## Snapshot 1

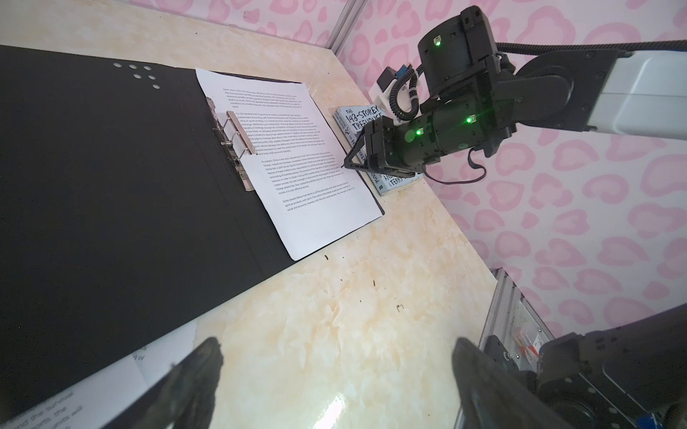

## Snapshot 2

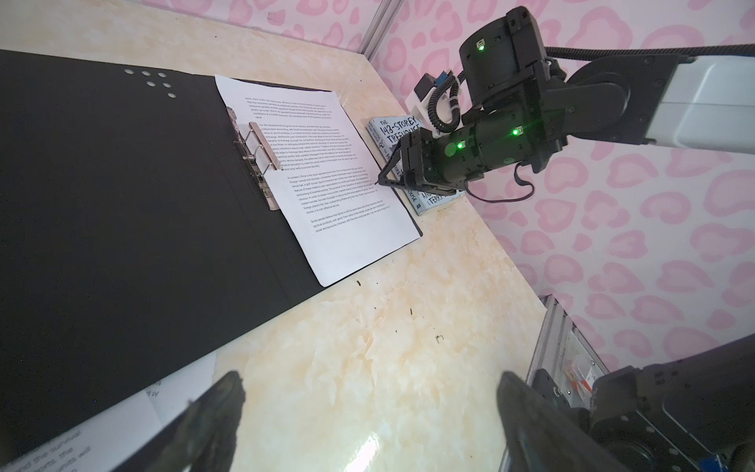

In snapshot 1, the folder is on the left.
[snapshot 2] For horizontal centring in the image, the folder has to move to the right.
